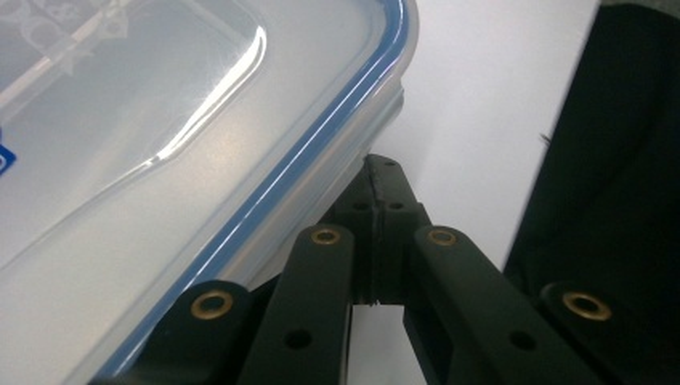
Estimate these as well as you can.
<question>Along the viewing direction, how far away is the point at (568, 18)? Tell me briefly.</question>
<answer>Somewhere near 161mm.</answer>
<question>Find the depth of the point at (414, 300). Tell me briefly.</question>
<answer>80mm or so.</answer>
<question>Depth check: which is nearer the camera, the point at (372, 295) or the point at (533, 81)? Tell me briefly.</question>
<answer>The nearer one is the point at (372, 295).</answer>
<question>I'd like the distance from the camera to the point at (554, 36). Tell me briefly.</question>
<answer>Close to 158mm.</answer>
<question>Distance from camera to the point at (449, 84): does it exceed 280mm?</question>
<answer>no</answer>
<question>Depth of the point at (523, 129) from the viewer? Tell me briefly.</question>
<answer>Roughly 146mm.</answer>
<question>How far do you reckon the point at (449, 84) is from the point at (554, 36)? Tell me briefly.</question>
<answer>roughly 58mm</answer>
